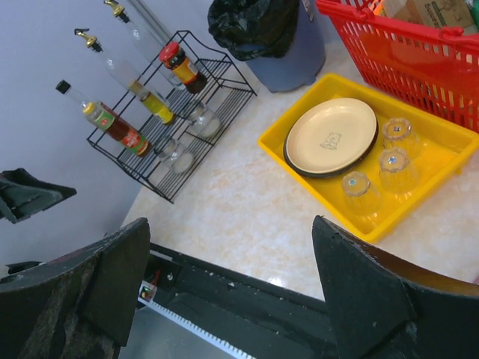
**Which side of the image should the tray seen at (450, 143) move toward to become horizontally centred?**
left

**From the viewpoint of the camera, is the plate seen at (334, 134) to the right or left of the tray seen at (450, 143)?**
left

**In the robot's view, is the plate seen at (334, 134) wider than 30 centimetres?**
no

